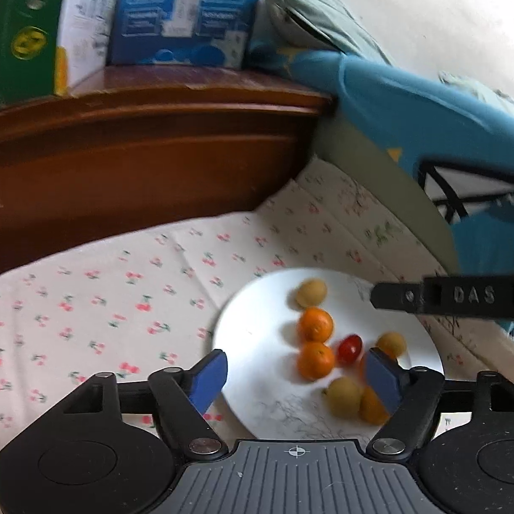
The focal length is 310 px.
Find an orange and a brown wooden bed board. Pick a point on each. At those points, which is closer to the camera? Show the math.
Orange: pixel (316, 360), depth ~ 23.0 cm
Brown wooden bed board: pixel (129, 156), depth ~ 26.9 cm
Depths: 23.0 < 26.9
Closer to the camera: orange
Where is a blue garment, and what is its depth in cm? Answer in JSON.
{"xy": [486, 156], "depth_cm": 20.9}
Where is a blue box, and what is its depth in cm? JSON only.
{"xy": [183, 27], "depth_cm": 35.0}
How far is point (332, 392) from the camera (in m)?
0.214
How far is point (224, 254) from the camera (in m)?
0.327
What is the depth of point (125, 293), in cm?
25.6
